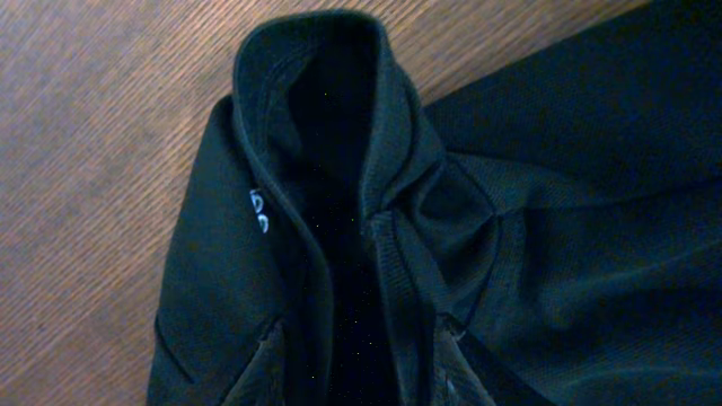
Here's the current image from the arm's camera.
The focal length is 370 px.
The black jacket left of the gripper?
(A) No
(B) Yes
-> (A)
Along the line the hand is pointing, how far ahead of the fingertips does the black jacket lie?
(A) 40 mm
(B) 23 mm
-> (B)
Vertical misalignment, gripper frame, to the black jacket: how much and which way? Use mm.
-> 10 mm up
